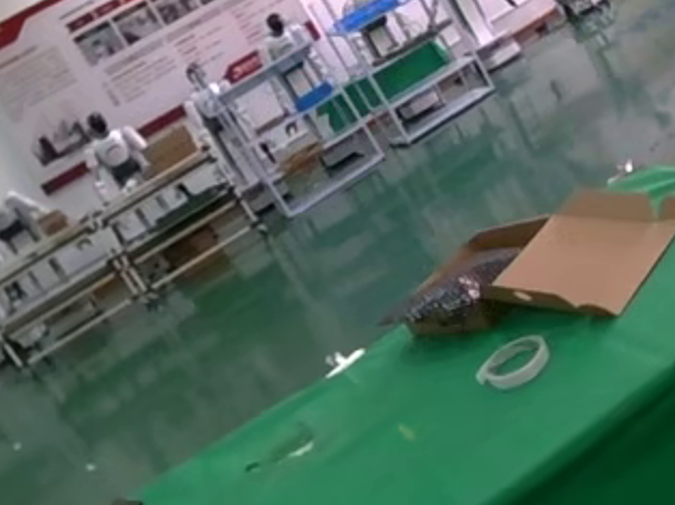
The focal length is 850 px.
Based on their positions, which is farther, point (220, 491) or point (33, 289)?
point (33, 289)

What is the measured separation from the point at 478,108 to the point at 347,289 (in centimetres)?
279.2

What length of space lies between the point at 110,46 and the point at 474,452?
23.353ft

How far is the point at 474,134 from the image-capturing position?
19.030 ft

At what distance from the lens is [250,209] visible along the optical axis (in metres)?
6.720

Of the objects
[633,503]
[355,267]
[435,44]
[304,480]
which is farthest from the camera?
[435,44]

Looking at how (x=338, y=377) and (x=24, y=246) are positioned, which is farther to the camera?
(x=24, y=246)

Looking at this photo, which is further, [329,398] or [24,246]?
[24,246]

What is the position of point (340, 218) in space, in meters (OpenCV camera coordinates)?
(0.029, -0.241, 5.761)

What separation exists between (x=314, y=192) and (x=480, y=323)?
5621 millimetres

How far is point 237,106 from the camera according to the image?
6981 millimetres

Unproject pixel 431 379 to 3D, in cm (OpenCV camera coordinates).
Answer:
(13.0, 17.3, 117.7)

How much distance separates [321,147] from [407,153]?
725 millimetres

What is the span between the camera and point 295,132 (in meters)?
7.099

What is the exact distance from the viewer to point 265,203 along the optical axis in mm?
7091

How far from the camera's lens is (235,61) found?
758.0 cm

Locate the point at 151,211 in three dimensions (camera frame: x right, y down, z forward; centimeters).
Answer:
(-147.2, -33.7, 684.6)

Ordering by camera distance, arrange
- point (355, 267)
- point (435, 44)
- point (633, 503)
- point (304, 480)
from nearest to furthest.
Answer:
1. point (633, 503)
2. point (304, 480)
3. point (355, 267)
4. point (435, 44)

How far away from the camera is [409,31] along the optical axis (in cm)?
691.5

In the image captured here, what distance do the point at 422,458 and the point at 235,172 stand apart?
19.622ft

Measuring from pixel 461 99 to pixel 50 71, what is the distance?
356.7cm

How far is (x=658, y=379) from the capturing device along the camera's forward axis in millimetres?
884

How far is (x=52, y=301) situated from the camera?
21.902 ft
